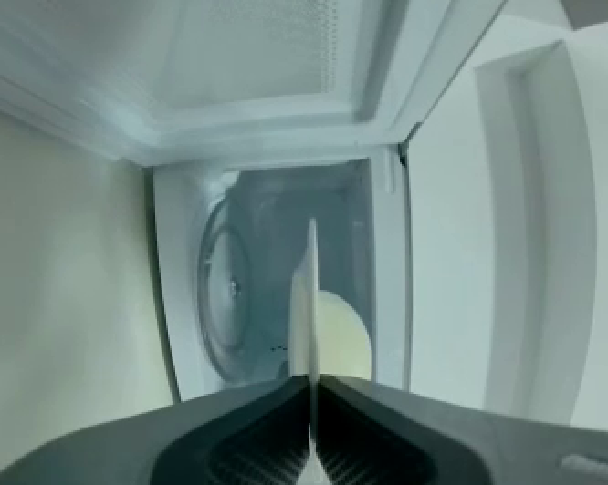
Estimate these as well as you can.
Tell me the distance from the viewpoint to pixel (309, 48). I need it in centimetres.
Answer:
Somewhere near 12.1 centimetres.
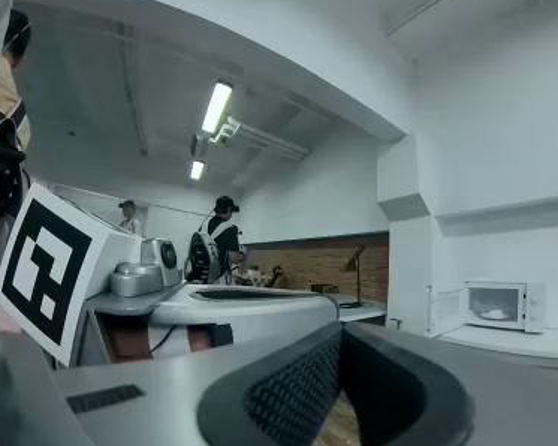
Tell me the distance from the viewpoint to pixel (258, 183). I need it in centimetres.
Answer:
Somewhere near 592.3 centimetres.
